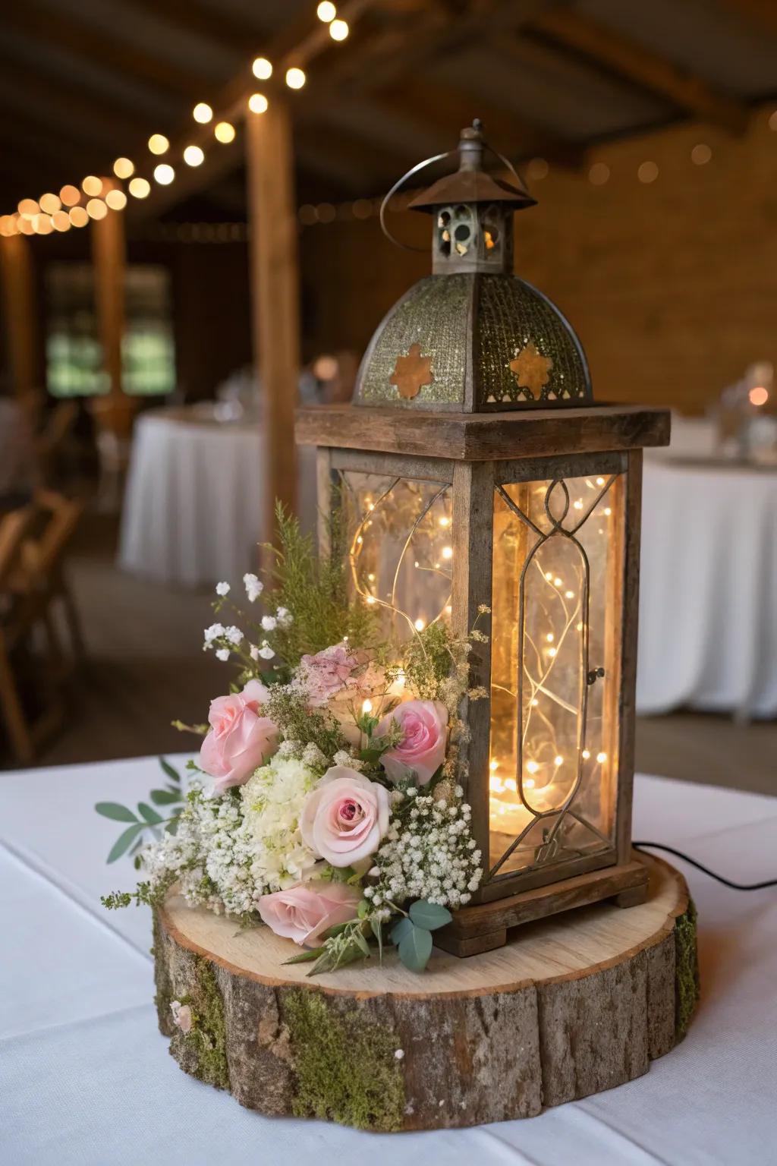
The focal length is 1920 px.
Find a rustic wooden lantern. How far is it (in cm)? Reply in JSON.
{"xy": [507, 543], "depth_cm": 104.7}
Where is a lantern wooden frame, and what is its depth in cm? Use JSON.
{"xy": [474, 512], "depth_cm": 100.2}
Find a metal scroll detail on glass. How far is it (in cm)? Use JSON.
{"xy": [556, 670], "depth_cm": 107.5}
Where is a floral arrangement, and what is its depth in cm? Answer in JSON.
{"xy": [319, 773], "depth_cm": 100.8}
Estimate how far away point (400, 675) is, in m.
1.05
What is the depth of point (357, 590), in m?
1.11
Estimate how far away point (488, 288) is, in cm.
103.8
